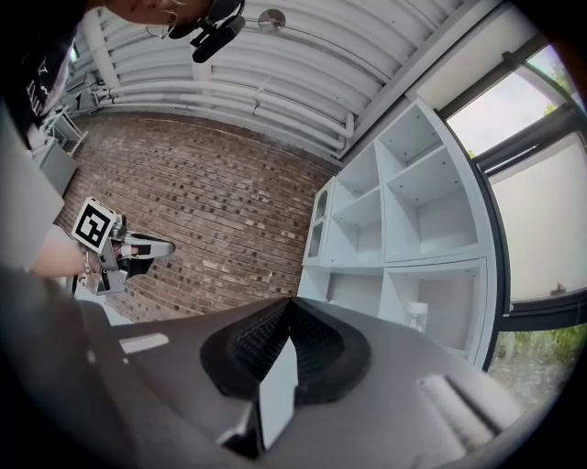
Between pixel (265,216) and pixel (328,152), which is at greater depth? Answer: Pixel (328,152)
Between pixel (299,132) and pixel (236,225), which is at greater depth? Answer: Pixel (299,132)
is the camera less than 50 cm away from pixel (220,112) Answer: No
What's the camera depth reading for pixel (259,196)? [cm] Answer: 111.3 cm
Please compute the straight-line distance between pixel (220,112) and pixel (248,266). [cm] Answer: 147.5 cm
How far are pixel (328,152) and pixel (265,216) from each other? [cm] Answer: 92.8 cm
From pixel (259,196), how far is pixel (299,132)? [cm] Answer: 77.4 cm
